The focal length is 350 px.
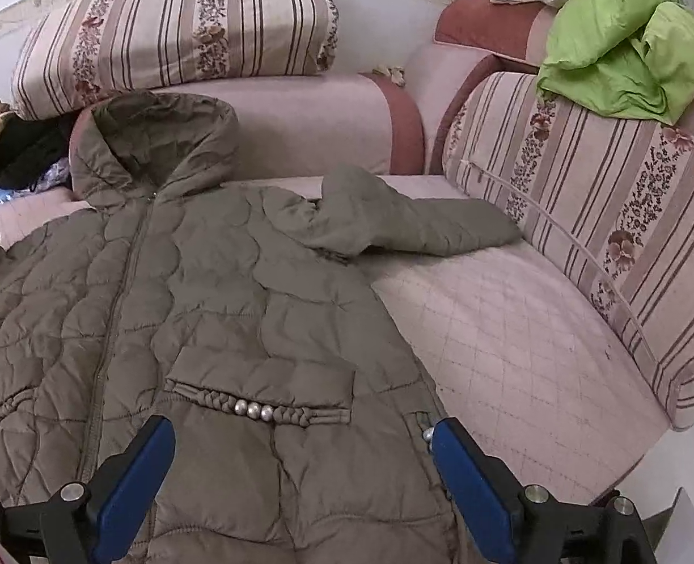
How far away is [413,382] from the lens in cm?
25.5

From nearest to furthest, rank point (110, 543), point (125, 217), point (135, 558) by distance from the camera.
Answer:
1. point (110, 543)
2. point (135, 558)
3. point (125, 217)

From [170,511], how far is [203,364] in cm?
12.0

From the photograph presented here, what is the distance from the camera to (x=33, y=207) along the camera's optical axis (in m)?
0.501

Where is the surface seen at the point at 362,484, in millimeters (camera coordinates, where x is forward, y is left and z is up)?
(188, -12, -124)

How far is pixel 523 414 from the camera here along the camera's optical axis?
11.42 inches

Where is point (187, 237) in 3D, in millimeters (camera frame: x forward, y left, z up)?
(426, 209, 63)

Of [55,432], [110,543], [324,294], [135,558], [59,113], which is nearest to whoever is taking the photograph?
[110,543]

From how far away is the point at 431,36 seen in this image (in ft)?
2.856

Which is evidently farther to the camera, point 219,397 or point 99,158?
point 99,158

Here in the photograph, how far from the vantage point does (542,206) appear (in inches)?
21.86

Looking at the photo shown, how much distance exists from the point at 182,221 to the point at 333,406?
1.183ft

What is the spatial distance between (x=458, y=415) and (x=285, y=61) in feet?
2.466

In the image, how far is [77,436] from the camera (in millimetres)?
176

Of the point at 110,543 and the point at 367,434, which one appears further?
the point at 367,434

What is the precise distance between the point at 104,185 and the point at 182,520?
53.6 cm

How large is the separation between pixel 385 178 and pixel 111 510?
778 mm

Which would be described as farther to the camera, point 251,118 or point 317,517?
point 251,118

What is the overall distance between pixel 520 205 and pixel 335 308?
1.608 feet

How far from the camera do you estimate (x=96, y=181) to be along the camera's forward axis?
458mm

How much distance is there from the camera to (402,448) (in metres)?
0.208

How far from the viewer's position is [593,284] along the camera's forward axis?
0.455 metres

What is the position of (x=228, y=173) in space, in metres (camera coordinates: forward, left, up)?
(0.566, 0.202, 0.194)
